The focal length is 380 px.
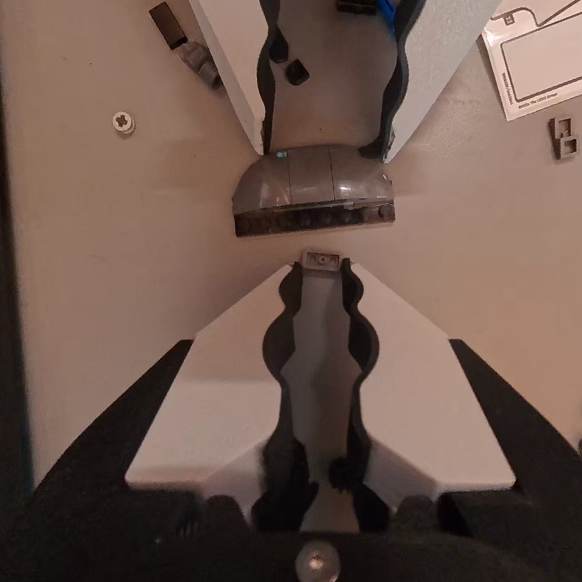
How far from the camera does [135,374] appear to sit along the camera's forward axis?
16.2 cm

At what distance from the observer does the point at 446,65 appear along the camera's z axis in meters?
0.109

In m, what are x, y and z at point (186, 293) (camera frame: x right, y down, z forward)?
(-0.042, 0.002, 0.161)

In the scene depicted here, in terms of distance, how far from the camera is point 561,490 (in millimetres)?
58

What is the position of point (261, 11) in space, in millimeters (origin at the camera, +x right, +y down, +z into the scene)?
(-7, -73, 103)

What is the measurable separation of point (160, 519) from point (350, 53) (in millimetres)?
169

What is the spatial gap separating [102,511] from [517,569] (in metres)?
0.060

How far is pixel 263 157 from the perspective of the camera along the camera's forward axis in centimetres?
15.6

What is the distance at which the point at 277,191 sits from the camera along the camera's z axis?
0.151 m

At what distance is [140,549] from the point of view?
0.180ft

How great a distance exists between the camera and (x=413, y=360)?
0.281 feet

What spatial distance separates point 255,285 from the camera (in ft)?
0.520

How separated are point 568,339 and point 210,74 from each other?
178 mm

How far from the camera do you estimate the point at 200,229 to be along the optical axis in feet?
0.527

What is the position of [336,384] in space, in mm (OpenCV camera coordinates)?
(19, 39, 155)
